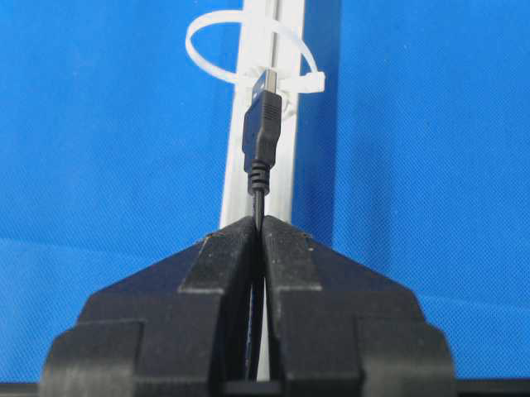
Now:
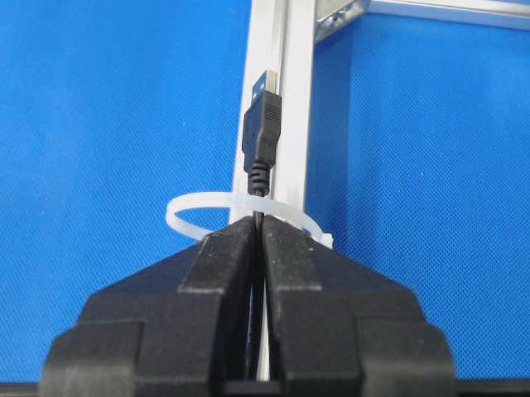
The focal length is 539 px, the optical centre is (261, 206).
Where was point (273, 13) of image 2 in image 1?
out of view
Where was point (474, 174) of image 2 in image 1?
[452, 47]
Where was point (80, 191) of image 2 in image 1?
[106, 56]
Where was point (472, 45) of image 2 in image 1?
out of view
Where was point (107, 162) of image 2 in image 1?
[128, 32]
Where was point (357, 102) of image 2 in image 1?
out of view
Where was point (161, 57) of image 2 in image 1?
out of view
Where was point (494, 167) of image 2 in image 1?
[470, 41]
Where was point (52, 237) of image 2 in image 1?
[83, 93]
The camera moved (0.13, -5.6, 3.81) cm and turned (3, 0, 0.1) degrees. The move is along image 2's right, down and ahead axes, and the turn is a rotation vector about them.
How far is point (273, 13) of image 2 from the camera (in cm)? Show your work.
Same point in image 1: out of view, so can't triangulate
Estimated depth: about 25.3 cm
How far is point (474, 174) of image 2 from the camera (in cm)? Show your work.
Same point in image 1: (452, 47)
Lens distortion: small
Corrected for the turn = (452, 47) rotated by (-3, 0, -0.1) degrees = (449, 77)
Disparity in y = 77 - 174 = -97 px
Pixels from centre = 77 - 206 = -129 px
Depth = (focal length * move down - pixels from centre * move ahead) / disparity = (539 * (-5.6) - (-129) * 3.81) / (-97) = (-3018.4 - (-491.49)) / (-97) = -2526.91 / (-97) = 26.1 cm
